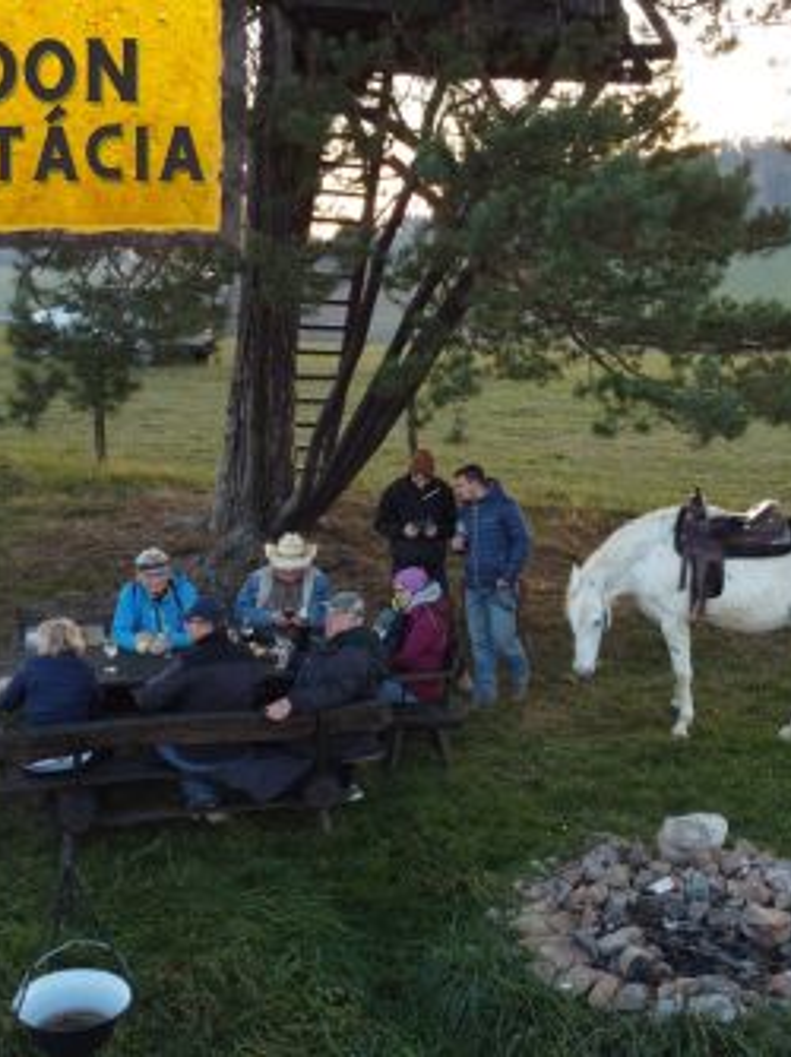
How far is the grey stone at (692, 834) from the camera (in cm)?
666.2
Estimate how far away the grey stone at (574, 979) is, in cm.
550.0
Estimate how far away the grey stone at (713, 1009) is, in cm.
529.3
